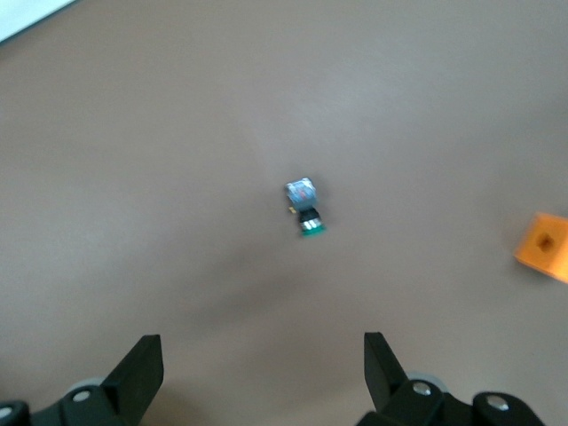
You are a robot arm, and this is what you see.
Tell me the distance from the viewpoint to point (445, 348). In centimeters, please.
52.3 centimetres
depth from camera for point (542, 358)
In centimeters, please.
52.0 centimetres
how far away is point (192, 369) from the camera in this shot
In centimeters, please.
54.7 centimetres
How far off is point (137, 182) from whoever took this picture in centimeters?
50.1 centimetres
